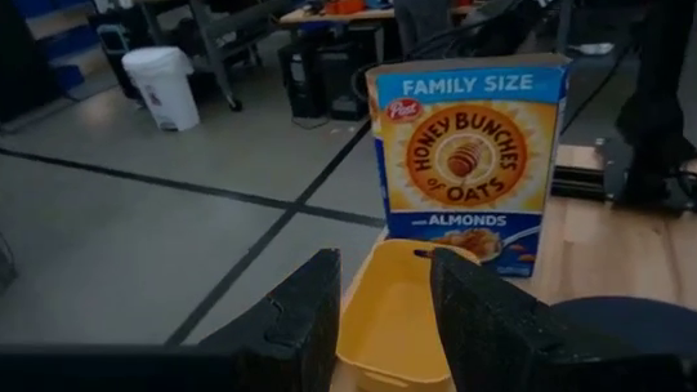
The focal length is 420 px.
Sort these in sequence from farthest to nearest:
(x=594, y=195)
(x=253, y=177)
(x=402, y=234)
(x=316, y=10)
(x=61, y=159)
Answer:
(x=61, y=159) → (x=316, y=10) → (x=253, y=177) → (x=594, y=195) → (x=402, y=234)

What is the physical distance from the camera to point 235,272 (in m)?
1.957

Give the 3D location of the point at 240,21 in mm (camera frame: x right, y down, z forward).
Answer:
(-924, -1493, 3575)

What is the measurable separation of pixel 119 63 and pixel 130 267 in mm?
2502

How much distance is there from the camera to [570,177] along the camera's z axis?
761 millimetres

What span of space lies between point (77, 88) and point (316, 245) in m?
4.513

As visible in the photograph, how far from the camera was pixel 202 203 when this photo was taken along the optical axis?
250.8cm

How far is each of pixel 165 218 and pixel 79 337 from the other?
2.645 feet

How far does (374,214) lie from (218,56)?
2.190 m

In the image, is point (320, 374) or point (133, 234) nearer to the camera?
point (320, 374)

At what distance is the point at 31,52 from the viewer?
4.414 metres

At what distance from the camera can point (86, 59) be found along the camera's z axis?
5.236 metres

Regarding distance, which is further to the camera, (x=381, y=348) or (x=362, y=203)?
(x=362, y=203)

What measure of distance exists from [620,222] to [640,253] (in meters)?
0.073

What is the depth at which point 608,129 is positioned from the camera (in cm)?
245.0

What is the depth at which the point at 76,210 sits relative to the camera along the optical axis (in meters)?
2.647

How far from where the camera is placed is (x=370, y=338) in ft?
1.814

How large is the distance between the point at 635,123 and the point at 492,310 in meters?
0.710

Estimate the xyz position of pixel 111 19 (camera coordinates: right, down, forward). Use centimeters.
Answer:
(-201.8, -149.8, 356.0)

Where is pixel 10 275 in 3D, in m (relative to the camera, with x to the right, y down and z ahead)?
(-1.765, 0.415, 2.189)

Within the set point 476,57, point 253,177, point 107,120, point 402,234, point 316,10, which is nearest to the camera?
point 476,57

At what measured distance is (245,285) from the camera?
1.880 metres

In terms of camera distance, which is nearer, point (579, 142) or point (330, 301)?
point (330, 301)
